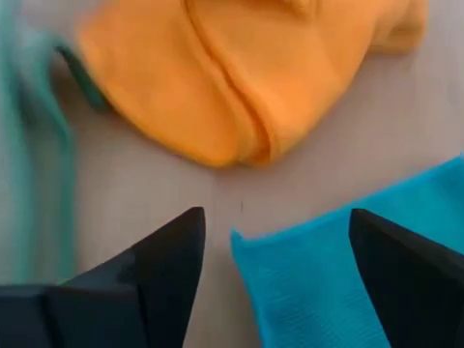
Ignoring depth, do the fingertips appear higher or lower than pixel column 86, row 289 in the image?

Higher

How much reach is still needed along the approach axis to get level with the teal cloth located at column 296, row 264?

0.8 inches

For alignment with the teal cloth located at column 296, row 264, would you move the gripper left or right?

Right

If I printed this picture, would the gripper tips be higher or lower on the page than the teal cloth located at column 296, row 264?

Higher

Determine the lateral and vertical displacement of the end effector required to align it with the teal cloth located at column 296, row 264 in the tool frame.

Right: 0.5 inches / down: 1.3 inches

